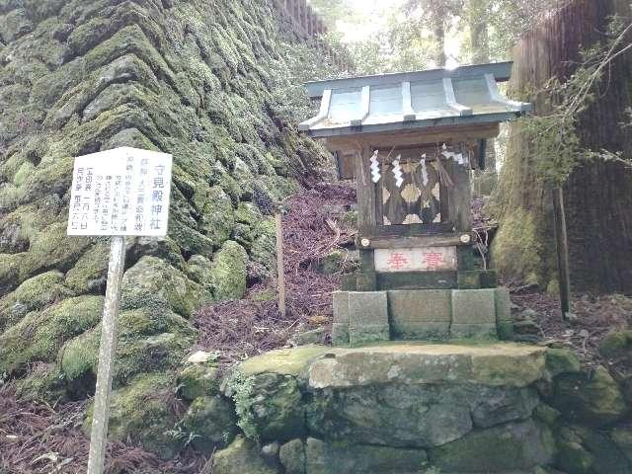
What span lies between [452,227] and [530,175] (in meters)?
2.28

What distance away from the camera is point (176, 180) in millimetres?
6199

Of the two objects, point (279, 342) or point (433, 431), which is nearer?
point (433, 431)

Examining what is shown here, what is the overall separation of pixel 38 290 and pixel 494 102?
4945mm

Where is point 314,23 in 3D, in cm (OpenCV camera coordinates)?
(-5, -683, 1614)

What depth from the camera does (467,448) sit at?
386 centimetres

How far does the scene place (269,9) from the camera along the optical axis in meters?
13.2

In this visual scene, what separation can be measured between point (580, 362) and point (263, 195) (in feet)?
17.6

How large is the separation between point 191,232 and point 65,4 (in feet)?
15.9

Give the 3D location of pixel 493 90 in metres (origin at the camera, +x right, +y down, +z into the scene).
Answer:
(1.61, -1.33, 4.59)

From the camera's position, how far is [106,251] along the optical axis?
545cm

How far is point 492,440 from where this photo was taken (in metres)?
3.86

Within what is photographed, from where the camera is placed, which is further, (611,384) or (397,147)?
(397,147)

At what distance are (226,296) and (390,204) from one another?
235 centimetres

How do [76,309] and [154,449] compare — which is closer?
[154,449]

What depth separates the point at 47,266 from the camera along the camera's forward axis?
559cm

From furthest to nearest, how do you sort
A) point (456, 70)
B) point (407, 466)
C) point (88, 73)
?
1. point (88, 73)
2. point (456, 70)
3. point (407, 466)

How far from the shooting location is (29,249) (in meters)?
5.85

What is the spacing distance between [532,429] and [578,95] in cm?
308

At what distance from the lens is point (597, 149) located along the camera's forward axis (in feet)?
18.5

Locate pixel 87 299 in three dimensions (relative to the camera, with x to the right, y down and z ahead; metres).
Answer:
(-2.33, 0.64, 5.14)

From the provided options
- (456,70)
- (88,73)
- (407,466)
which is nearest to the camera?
(407,466)

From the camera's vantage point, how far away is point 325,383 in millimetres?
3979
